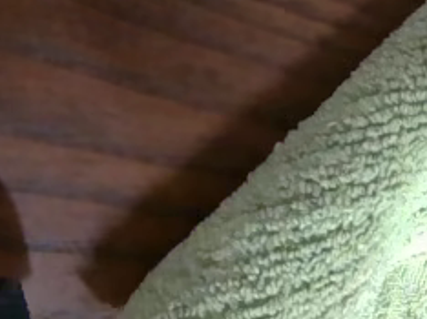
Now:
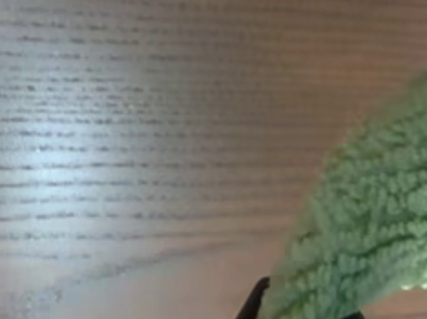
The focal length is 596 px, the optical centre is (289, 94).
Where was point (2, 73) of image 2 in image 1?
out of view
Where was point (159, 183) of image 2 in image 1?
out of view
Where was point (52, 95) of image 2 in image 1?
out of view
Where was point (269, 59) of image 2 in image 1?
out of view
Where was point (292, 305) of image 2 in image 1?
on the gripper
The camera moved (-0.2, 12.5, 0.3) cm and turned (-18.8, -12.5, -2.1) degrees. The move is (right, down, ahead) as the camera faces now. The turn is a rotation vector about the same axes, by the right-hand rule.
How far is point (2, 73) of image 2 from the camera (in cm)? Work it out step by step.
Match in image 1: out of view, so can't triangulate
Estimated depth ≈ 16.8 cm
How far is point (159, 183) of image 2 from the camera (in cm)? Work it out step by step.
Match in image 1: out of view, so can't triangulate
Estimated depth ≈ 20.9 cm
